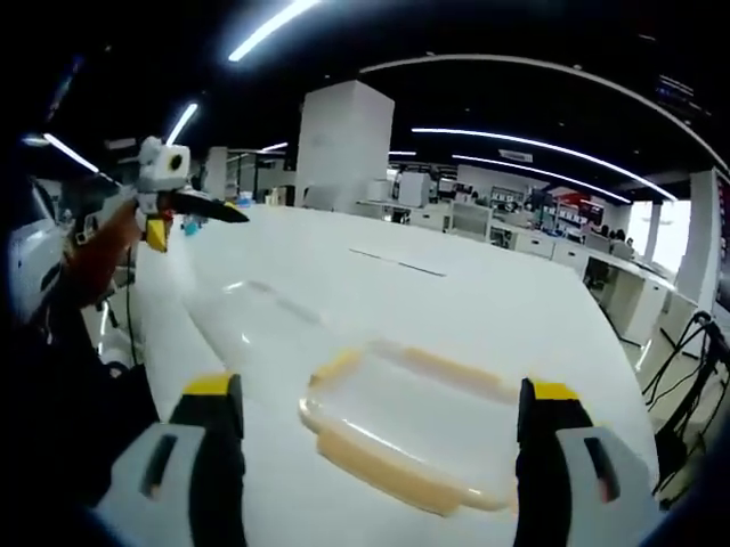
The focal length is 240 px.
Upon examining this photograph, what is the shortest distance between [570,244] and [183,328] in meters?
2.68

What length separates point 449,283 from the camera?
1.706 feet

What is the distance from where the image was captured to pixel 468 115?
346.8 centimetres

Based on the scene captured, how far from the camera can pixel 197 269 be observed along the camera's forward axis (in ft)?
1.49

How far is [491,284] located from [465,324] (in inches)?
9.08

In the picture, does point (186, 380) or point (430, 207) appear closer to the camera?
point (186, 380)

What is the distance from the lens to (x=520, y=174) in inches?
193.84

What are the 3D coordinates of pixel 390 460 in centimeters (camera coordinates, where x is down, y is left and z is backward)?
(14.1, -1.0, -14.5)

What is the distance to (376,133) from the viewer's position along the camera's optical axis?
10.702 feet

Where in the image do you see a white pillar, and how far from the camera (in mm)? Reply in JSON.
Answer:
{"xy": [342, 148], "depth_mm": 2931}

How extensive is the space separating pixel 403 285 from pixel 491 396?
0.975 feet

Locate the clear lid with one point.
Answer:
(405,427)

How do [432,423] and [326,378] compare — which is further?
[326,378]

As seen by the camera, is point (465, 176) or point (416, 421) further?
point (465, 176)

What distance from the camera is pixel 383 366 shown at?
10.03 inches

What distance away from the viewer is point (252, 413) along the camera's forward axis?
6.67 inches

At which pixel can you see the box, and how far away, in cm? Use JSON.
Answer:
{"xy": [245, 325], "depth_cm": 29.4}

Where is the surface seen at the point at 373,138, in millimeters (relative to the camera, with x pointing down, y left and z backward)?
(-2116, 62, -3228)

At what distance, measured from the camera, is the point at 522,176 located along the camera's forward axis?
16.094 ft

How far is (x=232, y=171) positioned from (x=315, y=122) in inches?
132.76
